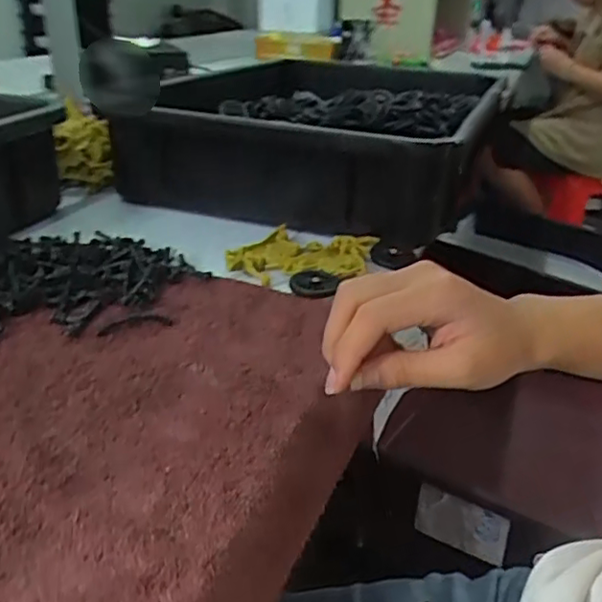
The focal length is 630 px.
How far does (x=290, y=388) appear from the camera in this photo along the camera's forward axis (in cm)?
36.0

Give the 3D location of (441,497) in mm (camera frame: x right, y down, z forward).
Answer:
(160, 224, 717)

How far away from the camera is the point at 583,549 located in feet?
1.291

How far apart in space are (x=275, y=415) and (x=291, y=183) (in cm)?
25.6

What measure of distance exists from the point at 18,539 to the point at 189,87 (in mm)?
587

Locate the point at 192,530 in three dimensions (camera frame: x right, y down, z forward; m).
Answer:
(-0.046, 0.098, 0.269)

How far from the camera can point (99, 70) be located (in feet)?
4.261

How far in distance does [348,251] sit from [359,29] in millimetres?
1112

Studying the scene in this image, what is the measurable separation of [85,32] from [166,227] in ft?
2.377

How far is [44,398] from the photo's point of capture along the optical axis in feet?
1.136

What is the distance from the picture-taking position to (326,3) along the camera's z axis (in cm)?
228.3

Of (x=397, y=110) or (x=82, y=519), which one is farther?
(x=397, y=110)

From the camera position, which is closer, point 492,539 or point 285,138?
point 285,138

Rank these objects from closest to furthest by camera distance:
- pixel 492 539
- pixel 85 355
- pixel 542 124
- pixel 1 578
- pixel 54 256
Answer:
pixel 1 578
pixel 85 355
pixel 54 256
pixel 492 539
pixel 542 124

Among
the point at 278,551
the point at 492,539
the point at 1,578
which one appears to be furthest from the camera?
the point at 492,539

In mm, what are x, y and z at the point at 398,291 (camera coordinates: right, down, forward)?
(49, -5, 319)

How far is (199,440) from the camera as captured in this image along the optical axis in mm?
318

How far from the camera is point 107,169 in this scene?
0.655 m

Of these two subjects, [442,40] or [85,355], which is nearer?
[85,355]

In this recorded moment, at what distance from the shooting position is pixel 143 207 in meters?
0.619

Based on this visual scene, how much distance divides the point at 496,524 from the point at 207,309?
1.471 ft

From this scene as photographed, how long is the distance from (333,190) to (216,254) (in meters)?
0.130

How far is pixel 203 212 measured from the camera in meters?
0.612
